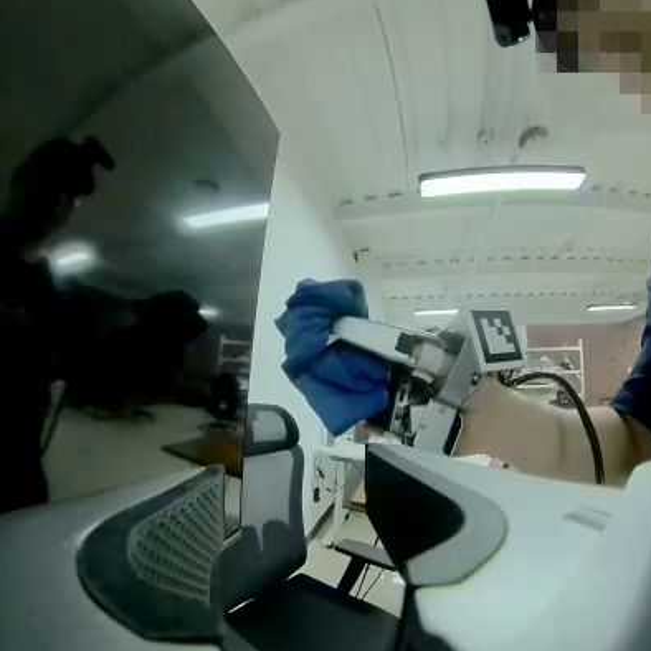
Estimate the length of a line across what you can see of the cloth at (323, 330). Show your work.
Actual span: about 14.2 cm
Edges: (304, 280), (359, 423)
Span in the image = sqrt((359 - 304)^2 + (423 - 280)^2) = 153 px
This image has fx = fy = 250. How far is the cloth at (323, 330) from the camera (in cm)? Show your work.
Distance from the camera = focal length * actual span / span in the image = 250 * 14.2 / 153 = 23.2 cm
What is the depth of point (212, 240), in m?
0.286
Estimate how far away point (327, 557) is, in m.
1.416
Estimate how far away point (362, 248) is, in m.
3.037
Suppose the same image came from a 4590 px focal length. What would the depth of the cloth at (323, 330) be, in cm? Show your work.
Distance from the camera = focal length * actual span / span in the image = 4590 * 14.2 / 153 = 426.0 cm
